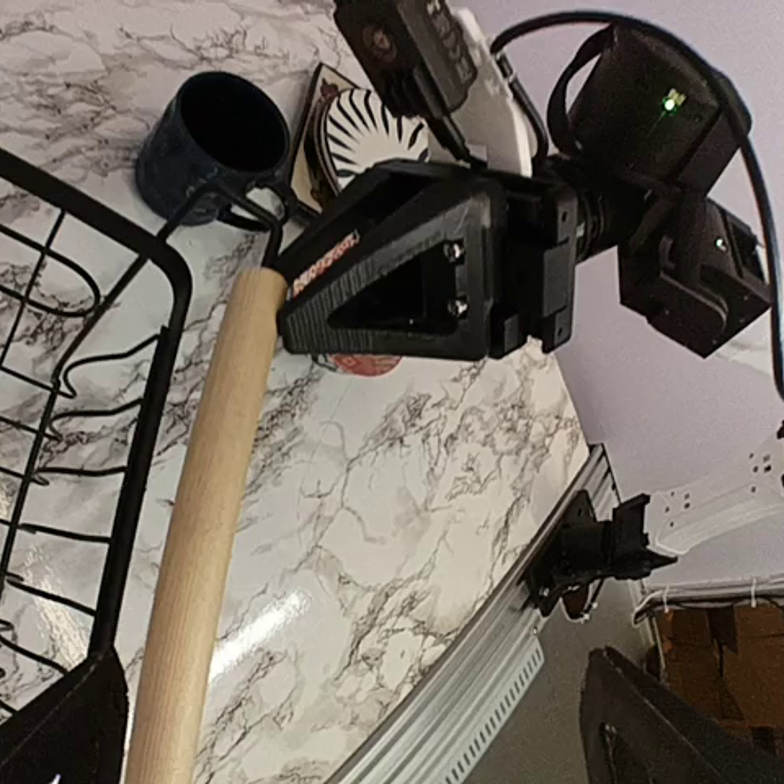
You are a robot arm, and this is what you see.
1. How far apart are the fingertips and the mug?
roughly 0.394 meters
